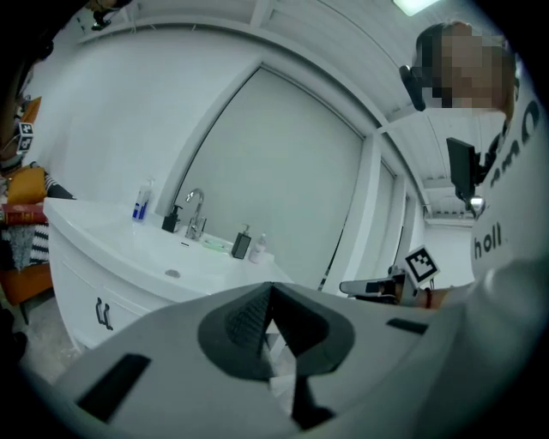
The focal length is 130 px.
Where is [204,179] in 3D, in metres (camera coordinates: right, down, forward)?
(-0.500, -0.290, 0.850)

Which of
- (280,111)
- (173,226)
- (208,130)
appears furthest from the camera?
(280,111)

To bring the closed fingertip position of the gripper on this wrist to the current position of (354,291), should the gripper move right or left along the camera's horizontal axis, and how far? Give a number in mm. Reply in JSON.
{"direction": "right", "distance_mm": 142}

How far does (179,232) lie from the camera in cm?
60.5

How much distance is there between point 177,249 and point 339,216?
1.40 metres

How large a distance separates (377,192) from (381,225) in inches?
19.54

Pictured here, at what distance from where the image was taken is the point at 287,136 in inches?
41.13

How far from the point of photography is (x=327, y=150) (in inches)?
47.25

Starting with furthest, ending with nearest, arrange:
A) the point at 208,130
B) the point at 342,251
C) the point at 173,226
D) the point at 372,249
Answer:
the point at 372,249 > the point at 342,251 > the point at 208,130 > the point at 173,226

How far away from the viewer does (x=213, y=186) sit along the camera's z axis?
0.88 meters

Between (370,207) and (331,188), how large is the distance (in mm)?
499

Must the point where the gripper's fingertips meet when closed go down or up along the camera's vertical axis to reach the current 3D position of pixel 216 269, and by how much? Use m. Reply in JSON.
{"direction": "down", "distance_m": 0.125}

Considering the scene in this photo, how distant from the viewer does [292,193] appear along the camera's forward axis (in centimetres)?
109.4

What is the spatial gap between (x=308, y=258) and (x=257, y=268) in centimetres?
72.6

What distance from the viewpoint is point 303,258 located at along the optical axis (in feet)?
3.88

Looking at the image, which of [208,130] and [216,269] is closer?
[216,269]

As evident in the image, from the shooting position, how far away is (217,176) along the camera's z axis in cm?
88.0

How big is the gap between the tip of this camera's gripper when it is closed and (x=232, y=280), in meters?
0.34

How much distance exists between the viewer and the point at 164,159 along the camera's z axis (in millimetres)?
592

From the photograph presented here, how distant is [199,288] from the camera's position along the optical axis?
0.840 ft

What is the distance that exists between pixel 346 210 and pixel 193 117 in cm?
161.9

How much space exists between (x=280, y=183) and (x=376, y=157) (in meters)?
1.33

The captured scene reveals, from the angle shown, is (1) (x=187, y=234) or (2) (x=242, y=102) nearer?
(1) (x=187, y=234)

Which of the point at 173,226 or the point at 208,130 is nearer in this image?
the point at 173,226

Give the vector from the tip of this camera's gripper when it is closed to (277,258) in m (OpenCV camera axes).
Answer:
(0.025, 0.285, 0.982)

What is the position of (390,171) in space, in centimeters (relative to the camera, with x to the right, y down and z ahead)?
(195.5, -81.3, 165.0)

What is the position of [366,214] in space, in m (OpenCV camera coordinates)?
(0.986, -0.051, 1.200)
